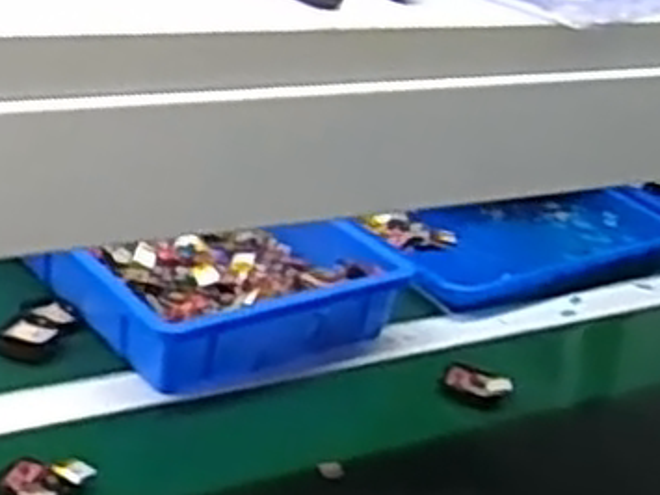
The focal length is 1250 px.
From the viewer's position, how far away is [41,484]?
770 mm

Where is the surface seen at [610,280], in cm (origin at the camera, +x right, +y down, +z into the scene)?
(26.0, 3.0, 116.6)

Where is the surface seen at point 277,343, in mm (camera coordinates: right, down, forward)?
(-39, 72, 938)

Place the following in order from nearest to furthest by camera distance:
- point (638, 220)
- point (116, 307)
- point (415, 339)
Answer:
point (116, 307), point (415, 339), point (638, 220)

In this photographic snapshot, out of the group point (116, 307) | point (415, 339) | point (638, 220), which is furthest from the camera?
point (638, 220)

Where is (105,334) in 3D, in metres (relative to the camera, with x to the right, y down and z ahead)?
(-0.170, 0.065, 0.937)

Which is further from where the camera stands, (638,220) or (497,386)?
(638,220)

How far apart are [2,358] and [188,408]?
5.52 inches

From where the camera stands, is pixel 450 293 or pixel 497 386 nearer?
pixel 497 386

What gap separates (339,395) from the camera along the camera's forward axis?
0.95 metres

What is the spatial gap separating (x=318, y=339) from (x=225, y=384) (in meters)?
0.09

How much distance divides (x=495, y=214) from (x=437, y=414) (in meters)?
0.34

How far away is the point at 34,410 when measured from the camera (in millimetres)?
857

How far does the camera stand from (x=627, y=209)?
1.30 m

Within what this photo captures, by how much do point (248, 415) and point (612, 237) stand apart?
484 mm

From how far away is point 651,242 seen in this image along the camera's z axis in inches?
48.22

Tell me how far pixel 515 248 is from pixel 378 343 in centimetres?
23.3

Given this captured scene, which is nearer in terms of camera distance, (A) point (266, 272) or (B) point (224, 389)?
(B) point (224, 389)

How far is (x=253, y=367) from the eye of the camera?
928 mm

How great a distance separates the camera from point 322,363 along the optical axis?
0.97 metres

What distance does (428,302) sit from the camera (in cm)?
106.4

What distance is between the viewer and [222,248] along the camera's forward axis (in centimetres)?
105.6

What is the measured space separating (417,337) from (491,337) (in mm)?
67
